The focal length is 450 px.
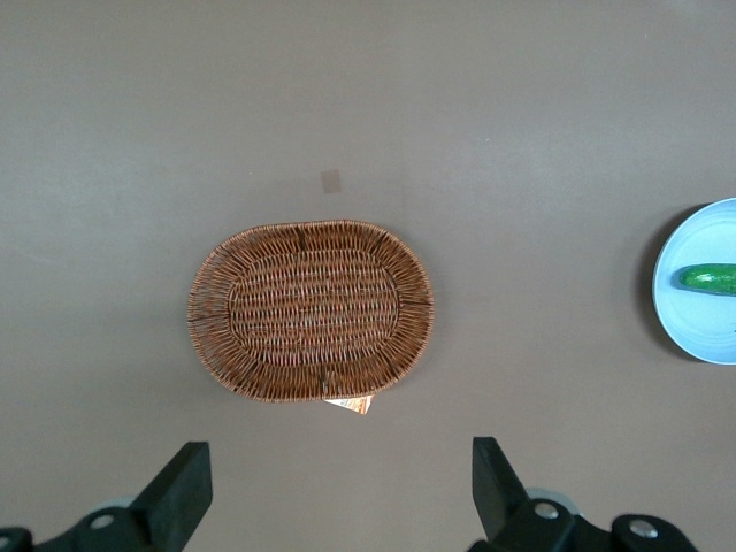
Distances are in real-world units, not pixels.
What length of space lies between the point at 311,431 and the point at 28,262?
0.426m

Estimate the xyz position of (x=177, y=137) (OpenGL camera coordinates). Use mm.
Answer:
(-242, 181, -555)

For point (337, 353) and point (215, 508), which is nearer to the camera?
point (337, 353)

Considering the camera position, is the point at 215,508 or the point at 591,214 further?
the point at 215,508

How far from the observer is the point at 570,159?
0.573 metres

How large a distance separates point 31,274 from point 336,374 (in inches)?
16.21

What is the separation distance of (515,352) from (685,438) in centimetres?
27.8

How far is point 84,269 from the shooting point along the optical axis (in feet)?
1.870

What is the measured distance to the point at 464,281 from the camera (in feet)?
1.937

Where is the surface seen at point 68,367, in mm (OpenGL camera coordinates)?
(-399, -112, -584)

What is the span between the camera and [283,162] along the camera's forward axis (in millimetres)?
563

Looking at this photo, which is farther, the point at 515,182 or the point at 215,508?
the point at 215,508

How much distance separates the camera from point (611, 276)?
0.595m

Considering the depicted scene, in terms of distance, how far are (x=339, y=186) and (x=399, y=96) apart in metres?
0.135

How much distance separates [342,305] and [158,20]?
415 millimetres

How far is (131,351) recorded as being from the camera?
58.5cm

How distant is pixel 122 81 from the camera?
54.5cm

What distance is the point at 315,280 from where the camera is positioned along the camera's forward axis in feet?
1.886

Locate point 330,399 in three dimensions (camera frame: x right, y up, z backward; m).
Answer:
(-0.052, -0.149, -0.566)

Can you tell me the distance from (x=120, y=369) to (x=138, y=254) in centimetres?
15.6

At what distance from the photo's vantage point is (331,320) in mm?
581
